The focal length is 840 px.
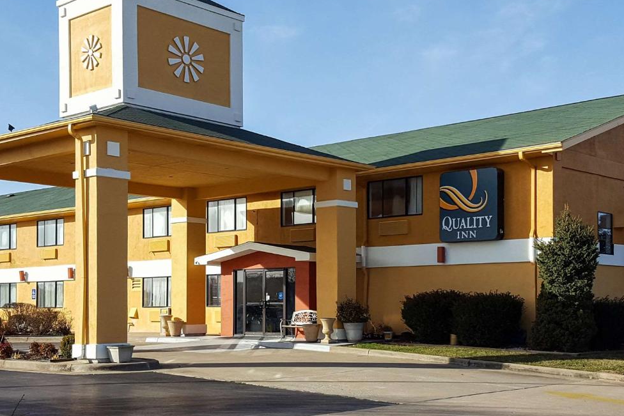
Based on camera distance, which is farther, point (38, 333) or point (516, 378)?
point (38, 333)

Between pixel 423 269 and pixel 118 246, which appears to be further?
pixel 423 269

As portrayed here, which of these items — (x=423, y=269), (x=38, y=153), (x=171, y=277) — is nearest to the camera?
(x=38, y=153)

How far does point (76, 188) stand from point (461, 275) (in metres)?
11.2

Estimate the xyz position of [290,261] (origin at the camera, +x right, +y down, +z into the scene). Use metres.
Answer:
(-0.67, 1.67, 26.46)

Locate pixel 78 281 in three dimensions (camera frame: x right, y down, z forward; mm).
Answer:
(-5110, 1612, 18511)

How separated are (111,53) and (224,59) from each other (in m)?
3.66

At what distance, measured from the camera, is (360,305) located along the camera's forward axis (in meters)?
24.4

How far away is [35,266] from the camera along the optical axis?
3866 centimetres

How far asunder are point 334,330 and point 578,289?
22.6 ft

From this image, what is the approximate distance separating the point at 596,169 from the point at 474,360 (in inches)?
318

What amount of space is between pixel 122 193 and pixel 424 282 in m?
10.0

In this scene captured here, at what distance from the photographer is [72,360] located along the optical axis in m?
18.4

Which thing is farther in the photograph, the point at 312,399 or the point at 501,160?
the point at 501,160

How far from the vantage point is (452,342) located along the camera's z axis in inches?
910

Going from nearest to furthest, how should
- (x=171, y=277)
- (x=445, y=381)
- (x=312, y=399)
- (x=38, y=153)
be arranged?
(x=312, y=399), (x=445, y=381), (x=38, y=153), (x=171, y=277)

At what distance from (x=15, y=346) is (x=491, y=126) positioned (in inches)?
666

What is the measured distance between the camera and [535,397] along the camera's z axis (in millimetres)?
13775

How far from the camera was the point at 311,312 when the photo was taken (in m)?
25.2

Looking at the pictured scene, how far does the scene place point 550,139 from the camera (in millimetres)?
22718

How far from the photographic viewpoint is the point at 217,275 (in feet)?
99.7

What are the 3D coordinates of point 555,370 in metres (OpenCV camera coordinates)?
(5.08, 3.40, 17.56)

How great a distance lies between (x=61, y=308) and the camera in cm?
3699
